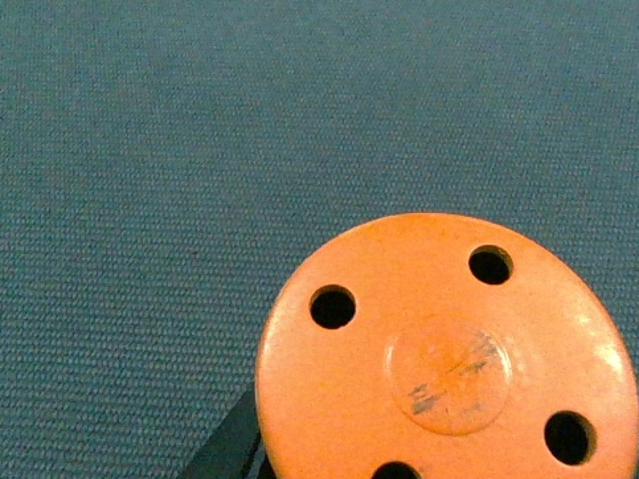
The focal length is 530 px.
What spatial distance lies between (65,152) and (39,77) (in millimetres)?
46

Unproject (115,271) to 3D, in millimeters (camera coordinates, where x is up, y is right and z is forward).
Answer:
(-10, -63, 167)

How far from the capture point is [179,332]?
0.509 ft

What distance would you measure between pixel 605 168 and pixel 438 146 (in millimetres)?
58

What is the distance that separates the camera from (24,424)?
0.471ft

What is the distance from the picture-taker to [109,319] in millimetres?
159

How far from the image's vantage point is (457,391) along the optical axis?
65 mm

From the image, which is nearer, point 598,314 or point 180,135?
point 598,314

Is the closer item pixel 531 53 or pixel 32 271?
pixel 32 271

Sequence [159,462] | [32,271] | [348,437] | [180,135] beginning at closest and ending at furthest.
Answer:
1. [348,437]
2. [159,462]
3. [32,271]
4. [180,135]

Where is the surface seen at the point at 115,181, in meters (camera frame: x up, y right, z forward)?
(0.020, -0.070, 0.186)

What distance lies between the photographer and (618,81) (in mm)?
207

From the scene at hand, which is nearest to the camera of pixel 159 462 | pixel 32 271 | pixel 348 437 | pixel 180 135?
pixel 348 437

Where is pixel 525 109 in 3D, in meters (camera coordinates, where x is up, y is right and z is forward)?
(0.049, 0.078, 0.199)

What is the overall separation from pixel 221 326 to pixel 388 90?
0.111 m

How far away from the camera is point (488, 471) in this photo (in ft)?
0.203

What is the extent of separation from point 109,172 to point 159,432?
0.307ft

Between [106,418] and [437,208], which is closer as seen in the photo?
[106,418]

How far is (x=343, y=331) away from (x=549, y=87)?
0.579 ft

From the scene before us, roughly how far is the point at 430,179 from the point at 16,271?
13.6cm

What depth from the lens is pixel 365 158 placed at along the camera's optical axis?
0.615 ft

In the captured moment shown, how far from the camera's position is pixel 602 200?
0.175 meters

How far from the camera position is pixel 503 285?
69 mm
